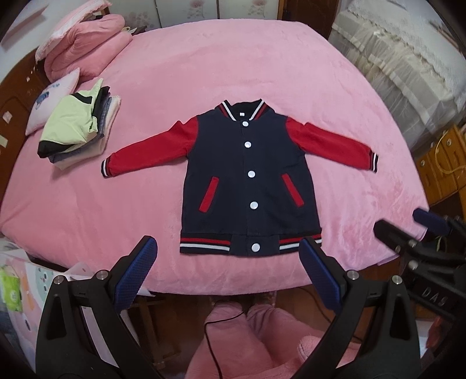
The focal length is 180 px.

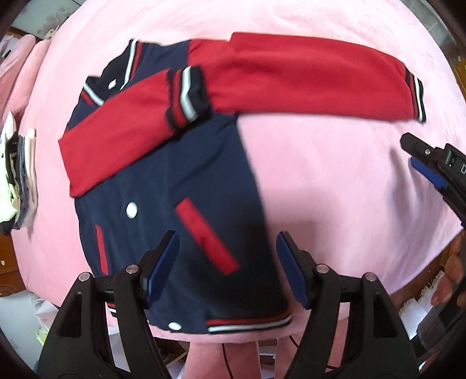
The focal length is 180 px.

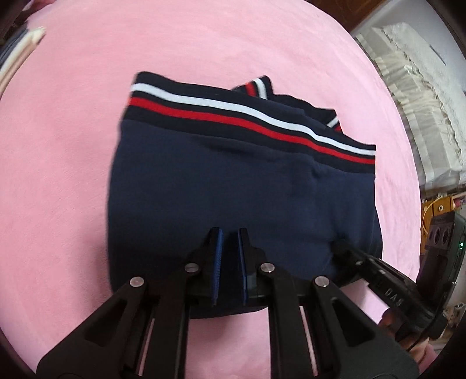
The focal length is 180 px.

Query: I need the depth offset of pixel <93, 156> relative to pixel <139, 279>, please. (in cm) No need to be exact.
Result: 5 cm.
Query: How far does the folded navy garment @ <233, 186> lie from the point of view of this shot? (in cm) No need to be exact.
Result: 13 cm.
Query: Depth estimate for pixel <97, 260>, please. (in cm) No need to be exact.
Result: 9 cm.
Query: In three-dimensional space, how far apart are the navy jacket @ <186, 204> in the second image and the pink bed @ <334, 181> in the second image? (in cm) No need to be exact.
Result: 17 cm.
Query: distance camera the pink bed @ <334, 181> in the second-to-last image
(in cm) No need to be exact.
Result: 17 cm.
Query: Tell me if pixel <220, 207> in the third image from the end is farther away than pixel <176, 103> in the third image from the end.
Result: No.
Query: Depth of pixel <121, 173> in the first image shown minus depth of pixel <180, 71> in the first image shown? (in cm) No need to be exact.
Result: -20 cm.
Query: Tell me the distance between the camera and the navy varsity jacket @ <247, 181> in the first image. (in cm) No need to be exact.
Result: 45 cm.
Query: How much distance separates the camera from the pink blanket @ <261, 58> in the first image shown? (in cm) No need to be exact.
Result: 71 cm.
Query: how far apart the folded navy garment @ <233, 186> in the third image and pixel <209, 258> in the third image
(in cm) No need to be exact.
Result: 6 cm.
